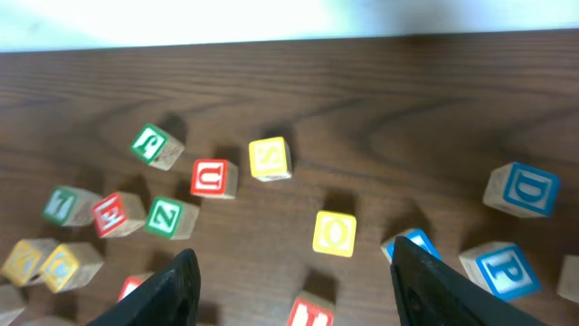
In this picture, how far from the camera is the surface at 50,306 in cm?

around 28.0 centimetres

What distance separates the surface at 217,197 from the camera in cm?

around 26.7 centimetres

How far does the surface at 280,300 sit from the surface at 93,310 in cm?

around 17.9 centimetres

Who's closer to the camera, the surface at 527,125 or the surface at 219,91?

the surface at 527,125

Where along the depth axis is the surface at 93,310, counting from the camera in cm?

around 27.1 centimetres

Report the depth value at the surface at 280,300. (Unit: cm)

around 24.5 centimetres

